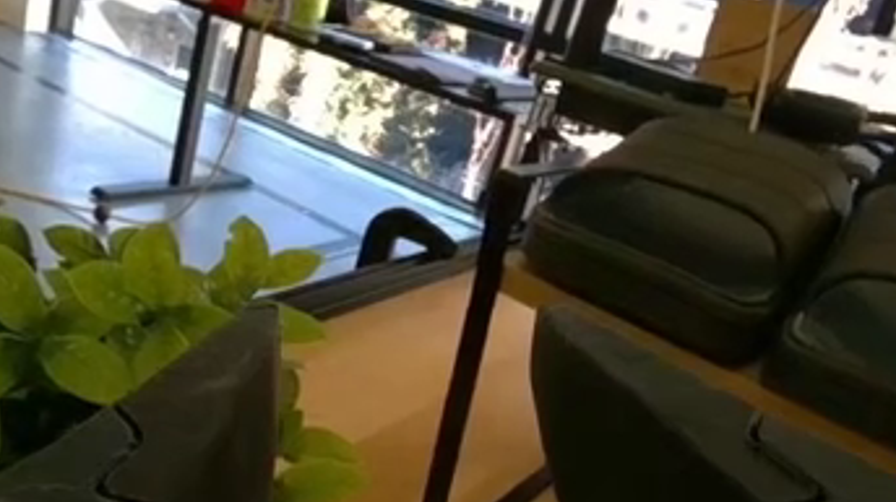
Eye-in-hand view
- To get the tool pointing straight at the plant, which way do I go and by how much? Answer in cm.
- 8.7cm left, then 5.2cm down
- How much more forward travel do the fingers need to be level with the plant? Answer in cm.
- 8.5cm
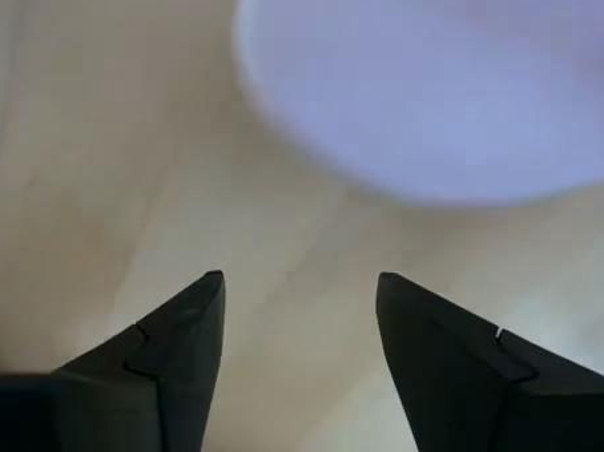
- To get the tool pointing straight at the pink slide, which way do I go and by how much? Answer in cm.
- 4.2cm right, then 5.0cm up
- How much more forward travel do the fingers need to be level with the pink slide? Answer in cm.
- 1.0cm
